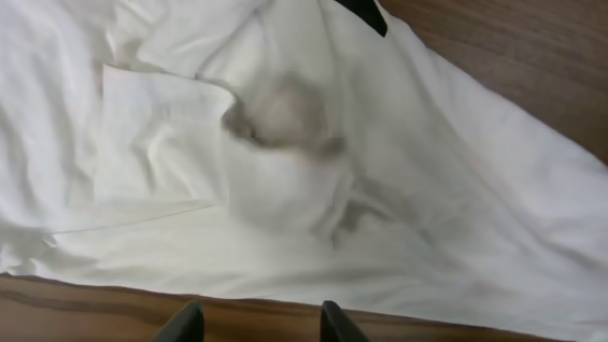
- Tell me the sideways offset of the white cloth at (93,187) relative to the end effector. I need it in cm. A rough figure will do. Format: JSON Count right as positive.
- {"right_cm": -10}
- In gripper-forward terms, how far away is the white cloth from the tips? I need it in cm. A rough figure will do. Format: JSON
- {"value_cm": 11}
